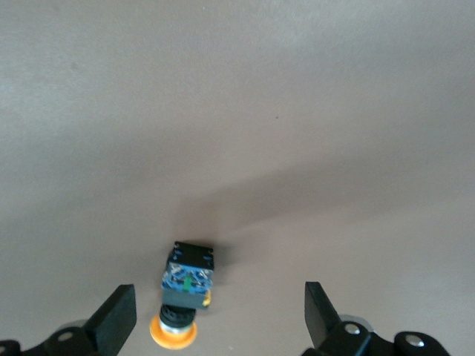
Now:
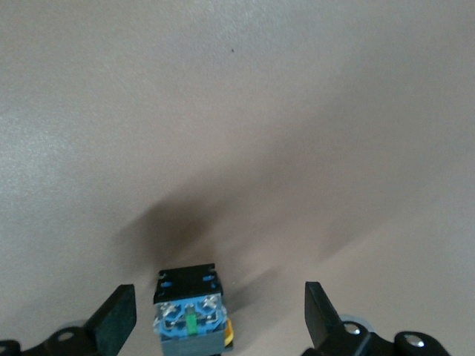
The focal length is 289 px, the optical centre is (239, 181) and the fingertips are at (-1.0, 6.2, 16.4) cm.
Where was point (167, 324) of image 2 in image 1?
[172, 278]
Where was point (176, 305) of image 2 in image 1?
[182, 268]
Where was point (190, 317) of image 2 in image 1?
[188, 279]
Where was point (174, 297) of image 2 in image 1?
[181, 263]
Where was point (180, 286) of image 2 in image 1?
[187, 257]
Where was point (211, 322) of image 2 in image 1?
[200, 287]
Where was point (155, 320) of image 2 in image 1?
[165, 272]
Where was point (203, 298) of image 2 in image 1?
[200, 270]
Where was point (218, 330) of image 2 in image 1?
[203, 293]
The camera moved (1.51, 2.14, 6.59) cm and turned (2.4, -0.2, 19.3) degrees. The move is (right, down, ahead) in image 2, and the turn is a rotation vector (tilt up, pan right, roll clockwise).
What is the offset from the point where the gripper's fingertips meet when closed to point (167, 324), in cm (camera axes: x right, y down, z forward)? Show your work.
Match in image 1: (172, 278)
Lens distortion: small
Without the rotation = (172, 278) rotated by (-2.4, 0.2, -19.3) degrees = (210, 308)
Shift in x = 210 - 167 = 43 px
Pixels from centre = 210 - 239 = -29 px
Depth = (focal length * move right - pixels from centre * move ahead) / shift = (289 * 1.51 - (-29) * 6.59) / 43 = (436.39 - (-191.11)) / 43 = 627.5 / 43 = 14.6 cm
Right of the camera = (x - centre x) * depth / focal length = (167 - 239) * 14.6 / 289 = -3.6 cm
Down from the camera = (y - centre y) * depth / focal length = (324 - 181) * 14.6 / 289 = 7.2 cm
Offset = (right, down, depth) - fingertips = (-3.6, 7.2, 14.6) - (-1.0, 6.2, 16.4) = (-2.6, 1.0, -1.8) cm
Between the fingers? maybe
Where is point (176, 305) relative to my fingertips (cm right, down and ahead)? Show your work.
Match in image 1: (182, 268)
Lens distortion: small
Without the rotation = (182, 268) rotated by (-2.4, 0.2, -19.3) degrees = (217, 295)
Shift in x = 217 - 176 = 41 px
Pixels from centre = 217 - 239 = -22 px
Depth = (focal length * move right - pixels from centre * move ahead) / shift = (289 * 1.51 - (-22) * 6.59) / 41 = (436.39 - (-144.98)) / 41 = 581.37 / 41 = 14.2 cm
Right of the camera = (x - centre x) * depth / focal length = (176 - 239) * 14.2 / 289 = -3.1 cm
Down from the camera = (y - centre y) * depth / focal length = (305 - 181) * 14.2 / 289 = 6.1 cm
Offset = (right, down, depth) - fingertips = (-3.1, 6.1, 14.2) - (-1.0, 6.2, 16.4) = (-2.1, -0.1, -2.2) cm
Between the fingers? maybe
